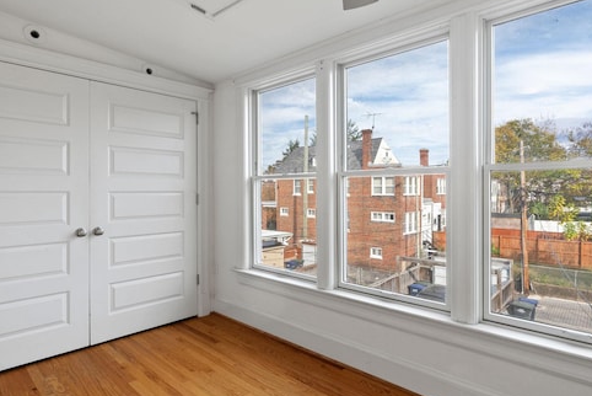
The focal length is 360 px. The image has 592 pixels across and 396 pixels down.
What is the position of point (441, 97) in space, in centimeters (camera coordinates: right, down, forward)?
(90, -62, 225)

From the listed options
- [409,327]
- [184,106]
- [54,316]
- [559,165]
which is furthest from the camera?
[184,106]

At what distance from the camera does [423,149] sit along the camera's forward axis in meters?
2.32

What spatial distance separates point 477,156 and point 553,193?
0.41m

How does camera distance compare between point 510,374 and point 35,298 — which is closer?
point 510,374

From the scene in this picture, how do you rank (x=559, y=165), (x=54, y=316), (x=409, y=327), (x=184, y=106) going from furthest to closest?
(x=184, y=106)
(x=54, y=316)
(x=409, y=327)
(x=559, y=165)

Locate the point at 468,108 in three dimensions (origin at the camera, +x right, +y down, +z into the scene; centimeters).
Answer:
(96, -50, 203)

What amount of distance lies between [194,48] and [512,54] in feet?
7.37

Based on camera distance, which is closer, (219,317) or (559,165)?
(559,165)

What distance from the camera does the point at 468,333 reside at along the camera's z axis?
203cm

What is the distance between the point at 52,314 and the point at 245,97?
2345mm

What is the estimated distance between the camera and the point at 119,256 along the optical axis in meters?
3.08

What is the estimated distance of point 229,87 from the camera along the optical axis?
3512 millimetres

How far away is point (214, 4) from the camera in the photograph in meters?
2.31

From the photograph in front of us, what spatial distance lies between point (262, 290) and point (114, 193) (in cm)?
150

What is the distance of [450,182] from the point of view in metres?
2.15

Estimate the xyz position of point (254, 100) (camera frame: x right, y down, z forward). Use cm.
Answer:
(-39, -93, 344)

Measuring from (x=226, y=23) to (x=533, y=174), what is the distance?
7.01ft

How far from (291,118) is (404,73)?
1.06 m

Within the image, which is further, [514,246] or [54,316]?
[54,316]

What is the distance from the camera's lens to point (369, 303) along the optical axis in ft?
8.00

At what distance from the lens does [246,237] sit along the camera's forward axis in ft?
11.2

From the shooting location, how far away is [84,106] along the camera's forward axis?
2836mm
